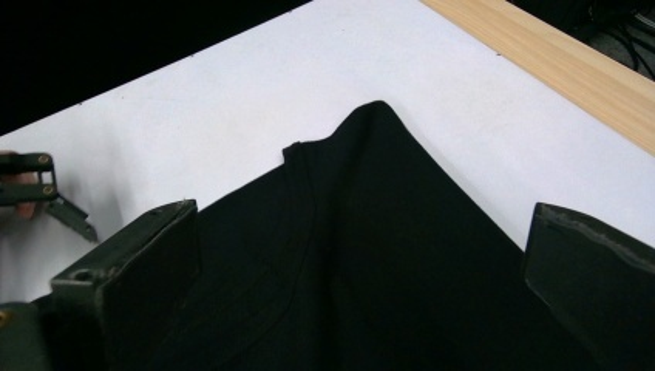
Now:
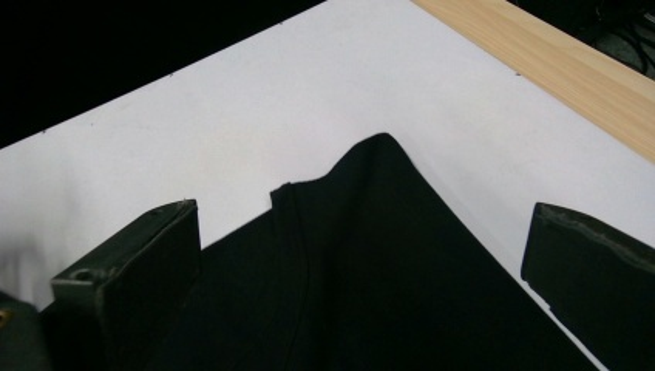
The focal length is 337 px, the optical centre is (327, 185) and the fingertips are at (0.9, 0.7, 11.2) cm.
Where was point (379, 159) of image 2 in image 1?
[375, 123]
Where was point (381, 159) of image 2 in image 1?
[377, 123]
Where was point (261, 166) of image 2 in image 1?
[275, 129]
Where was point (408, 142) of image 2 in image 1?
[401, 109]
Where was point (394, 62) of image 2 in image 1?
[390, 44]
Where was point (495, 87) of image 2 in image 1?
[478, 65]
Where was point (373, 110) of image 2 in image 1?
[370, 84]
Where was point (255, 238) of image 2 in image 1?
[269, 187]
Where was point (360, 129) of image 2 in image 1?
[359, 98]
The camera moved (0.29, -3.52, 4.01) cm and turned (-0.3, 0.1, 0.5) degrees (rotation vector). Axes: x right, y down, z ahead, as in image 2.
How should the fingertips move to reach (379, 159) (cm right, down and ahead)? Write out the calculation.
Match in image 1: (375, 123)
Lens distortion: small
Without the rotation = (375, 123) rotated by (0.3, -0.1, -0.5) degrees = (374, 121)
Parallax in y = 121 - 159 = -38 px
Pixels from centre = 121 - 185 = -64 px
Depth = (focal length × move down - pixels from centre × move ahead) / parallax = (337 × (-3.52) - (-64) × 4.01) / (-38) = (-1186.24 - (-256.64)) / (-38) = -929.6 / (-38) = 24.5 cm
Right of the camera = (x - centre x) × depth / focal length = (379 - 327) × 24.5 / 337 = 3.8 cm
Down from the camera = (y - centre y) × depth / focal length = (159 - 185) × 24.5 / 337 = -1.9 cm
From the fingertips = (right, down, depth) - fingertips = (3.8, -1.9, 24.5) - (0.9, 0.7, 11.2) = (2.9, -2.6, 13.3) cm
Between the fingers? no
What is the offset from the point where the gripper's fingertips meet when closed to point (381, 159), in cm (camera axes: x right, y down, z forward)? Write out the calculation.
Match in image 1: (377, 123)
Lens distortion: small
Without the rotation = (377, 123) rotated by (0.3, -0.1, -0.5) degrees = (376, 121)
Parallax in y = 121 - 159 = -38 px
Pixels from centre = 121 - 185 = -64 px
Depth = (focal length × move down - pixels from centre × move ahead) / parallax = (337 × (-3.52) - (-64) × 4.01) / (-38) = (-1186.24 - (-256.64)) / (-38) = -929.6 / (-38) = 24.5 cm
Right of the camera = (x - centre x) × depth / focal length = (381 - 327) × 24.5 / 337 = 3.9 cm
Down from the camera = (y - centre y) × depth / focal length = (159 - 185) × 24.5 / 337 = -1.9 cm
From the fingertips = (right, down, depth) - fingertips = (3.9, -1.9, 24.5) - (0.9, 0.7, 11.2) = (3.0, -2.6, 13.3) cm
Between the fingers? no
